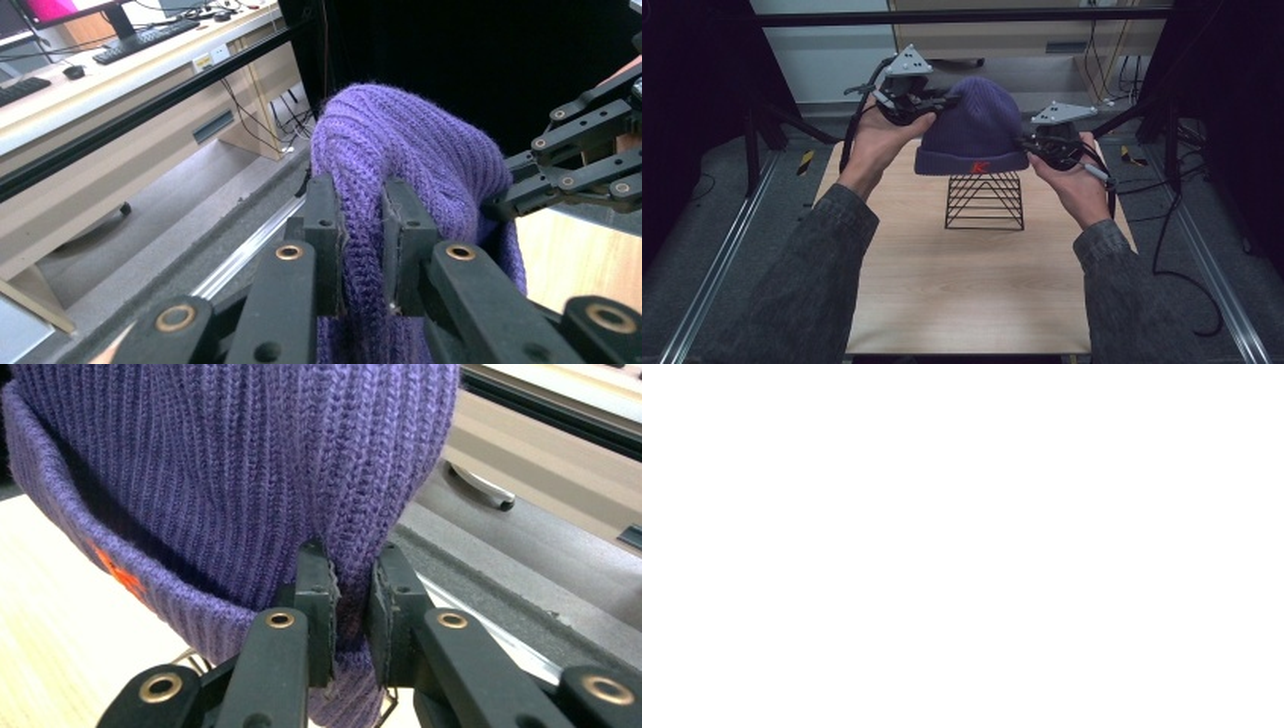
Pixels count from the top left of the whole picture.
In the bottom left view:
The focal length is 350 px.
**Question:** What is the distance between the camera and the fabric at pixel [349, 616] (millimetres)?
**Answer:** 100 mm

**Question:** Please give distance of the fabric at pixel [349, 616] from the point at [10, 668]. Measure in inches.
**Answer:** 15.2 in

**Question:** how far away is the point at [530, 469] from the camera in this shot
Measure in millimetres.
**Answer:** 1174 mm

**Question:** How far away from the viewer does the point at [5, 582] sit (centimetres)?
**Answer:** 38.3 cm

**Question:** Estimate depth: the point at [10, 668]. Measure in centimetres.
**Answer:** 32.2 cm

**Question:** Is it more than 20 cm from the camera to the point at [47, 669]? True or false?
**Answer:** True

